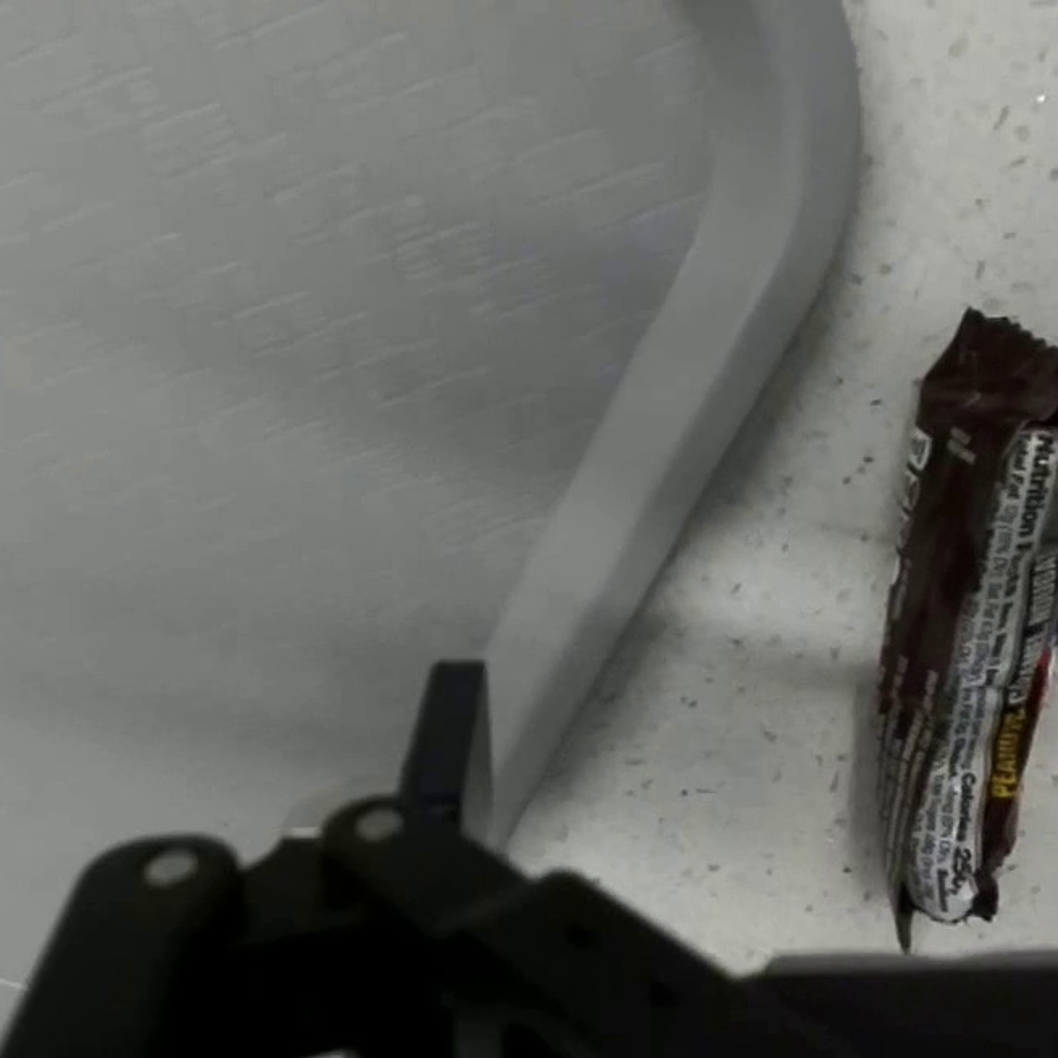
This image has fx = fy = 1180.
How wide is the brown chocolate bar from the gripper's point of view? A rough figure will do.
A grasp on the brown chocolate bar requires a jaw opening of about 32 millimetres.
